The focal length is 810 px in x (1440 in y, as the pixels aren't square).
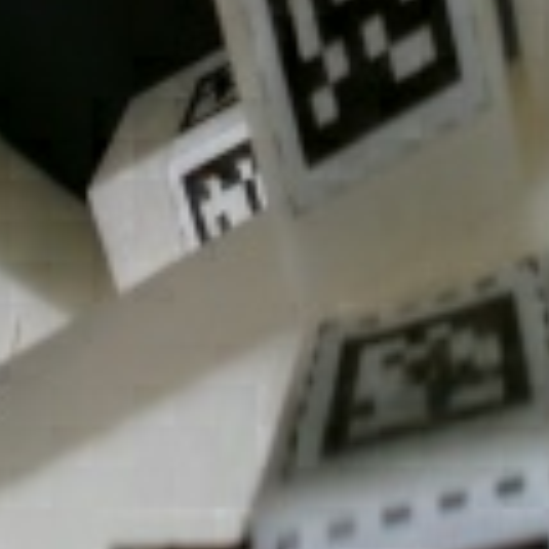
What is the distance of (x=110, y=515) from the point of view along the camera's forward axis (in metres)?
0.116

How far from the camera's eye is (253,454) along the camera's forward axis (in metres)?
0.110

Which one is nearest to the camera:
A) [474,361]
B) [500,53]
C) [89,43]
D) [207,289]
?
[474,361]

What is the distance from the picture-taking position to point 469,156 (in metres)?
0.097

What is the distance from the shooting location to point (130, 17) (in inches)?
8.01

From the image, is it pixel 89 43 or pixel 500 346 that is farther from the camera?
pixel 89 43

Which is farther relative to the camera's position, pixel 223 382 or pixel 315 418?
pixel 223 382

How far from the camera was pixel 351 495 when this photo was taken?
2.53 inches

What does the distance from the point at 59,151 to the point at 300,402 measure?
0.499 ft

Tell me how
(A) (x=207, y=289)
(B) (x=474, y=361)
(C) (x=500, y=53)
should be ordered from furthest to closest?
(A) (x=207, y=289) → (C) (x=500, y=53) → (B) (x=474, y=361)

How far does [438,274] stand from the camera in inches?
4.00

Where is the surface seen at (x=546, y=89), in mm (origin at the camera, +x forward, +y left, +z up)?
(102, -35, 14)

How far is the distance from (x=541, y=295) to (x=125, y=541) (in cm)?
6.4

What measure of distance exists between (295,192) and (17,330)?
11.2 centimetres

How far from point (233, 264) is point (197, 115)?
66 millimetres

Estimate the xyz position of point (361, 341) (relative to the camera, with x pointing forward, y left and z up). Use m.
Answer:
(0.082, -0.009, -0.004)

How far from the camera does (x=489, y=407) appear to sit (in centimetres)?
6.5

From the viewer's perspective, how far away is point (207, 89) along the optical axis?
0.192 metres

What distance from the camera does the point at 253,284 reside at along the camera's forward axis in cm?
11.7

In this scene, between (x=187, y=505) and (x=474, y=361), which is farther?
(x=187, y=505)

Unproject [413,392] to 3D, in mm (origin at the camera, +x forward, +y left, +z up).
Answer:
(71, -12, -6)

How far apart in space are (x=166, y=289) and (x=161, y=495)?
0.074ft

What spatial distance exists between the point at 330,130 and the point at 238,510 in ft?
0.106
